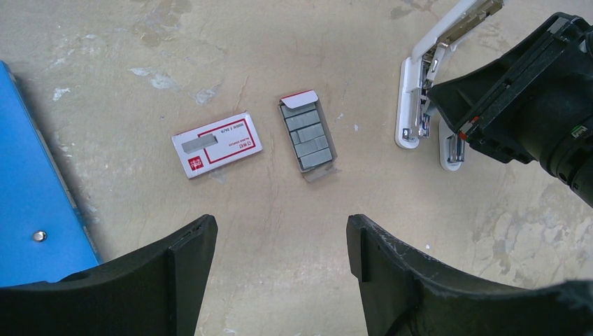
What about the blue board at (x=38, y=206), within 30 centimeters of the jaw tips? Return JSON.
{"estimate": true}
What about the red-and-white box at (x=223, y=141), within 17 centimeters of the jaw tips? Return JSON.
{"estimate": true}
